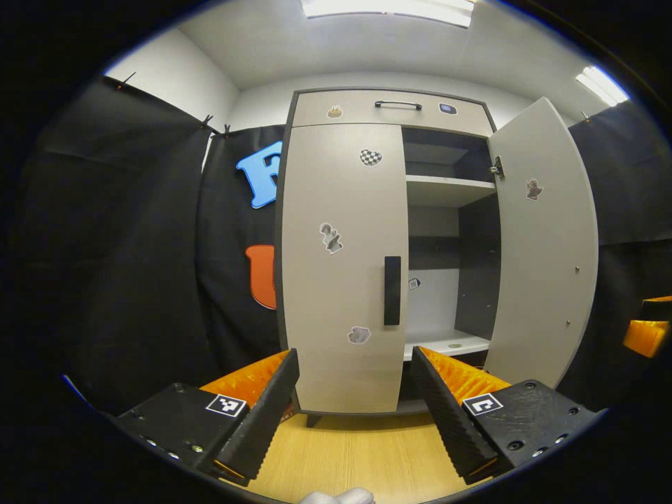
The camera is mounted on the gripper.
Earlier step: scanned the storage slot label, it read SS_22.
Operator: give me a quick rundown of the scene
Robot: A tall, light-coloured cabinet with a dark frame stands in front of black fabric hangings, with its right door open to show the shelves. There are small stickers on it, and big blue and orange letter shapes to its left. Two black gripper jaws with orange parts and square markers reach in from the bottom.
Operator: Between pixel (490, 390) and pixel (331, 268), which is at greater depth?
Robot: Pixel (331, 268)
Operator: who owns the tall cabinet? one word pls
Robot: Unknown
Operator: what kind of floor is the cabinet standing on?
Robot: It's standing on a light, yellowish wood-look floor.
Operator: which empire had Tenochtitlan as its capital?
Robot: Tenochtitlan was the capital of the Aztec Empire.
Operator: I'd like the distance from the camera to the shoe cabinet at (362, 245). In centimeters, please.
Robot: Approximately 42.5 cm
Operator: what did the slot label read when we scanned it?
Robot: It read SS_22.
